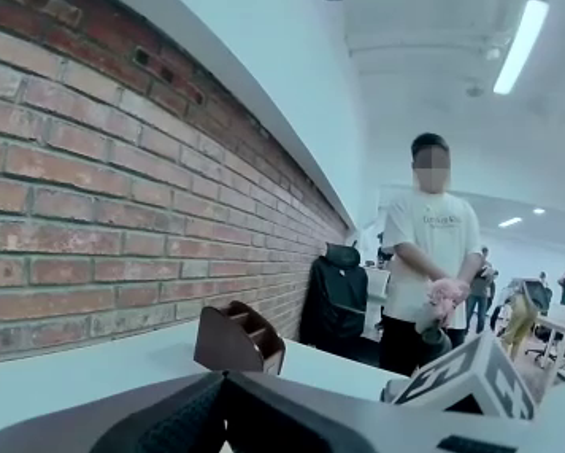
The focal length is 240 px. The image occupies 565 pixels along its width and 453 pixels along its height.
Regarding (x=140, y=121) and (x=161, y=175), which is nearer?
(x=140, y=121)

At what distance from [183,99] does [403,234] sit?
1.05m

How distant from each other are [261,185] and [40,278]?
2.555ft

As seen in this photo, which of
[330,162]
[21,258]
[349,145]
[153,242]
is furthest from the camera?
[349,145]

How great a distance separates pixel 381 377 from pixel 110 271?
657 millimetres

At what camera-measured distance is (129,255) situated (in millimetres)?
420

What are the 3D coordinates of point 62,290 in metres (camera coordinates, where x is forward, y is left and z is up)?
(0.288, 0.370, -0.100)

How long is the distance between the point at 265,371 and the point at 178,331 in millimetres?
287

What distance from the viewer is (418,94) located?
2873mm

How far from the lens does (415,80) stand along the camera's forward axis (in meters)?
2.63

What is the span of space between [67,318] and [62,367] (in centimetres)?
9.2

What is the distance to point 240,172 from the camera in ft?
2.59

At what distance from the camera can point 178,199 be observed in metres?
0.54

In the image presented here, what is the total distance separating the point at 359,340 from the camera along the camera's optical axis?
1.57 meters

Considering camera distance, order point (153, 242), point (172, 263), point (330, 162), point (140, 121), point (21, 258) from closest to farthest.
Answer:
point (21, 258) < point (140, 121) < point (153, 242) < point (172, 263) < point (330, 162)

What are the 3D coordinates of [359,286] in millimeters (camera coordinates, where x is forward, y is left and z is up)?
(1800, -596, -444)

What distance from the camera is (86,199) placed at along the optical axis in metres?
0.33

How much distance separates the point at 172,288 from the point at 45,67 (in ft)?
1.75

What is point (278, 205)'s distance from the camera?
1098mm

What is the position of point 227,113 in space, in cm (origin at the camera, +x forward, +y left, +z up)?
(69.6, 15.3, 34.8)

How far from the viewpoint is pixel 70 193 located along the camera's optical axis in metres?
0.30

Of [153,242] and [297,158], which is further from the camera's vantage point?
[297,158]

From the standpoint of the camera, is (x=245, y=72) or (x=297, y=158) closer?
(x=245, y=72)
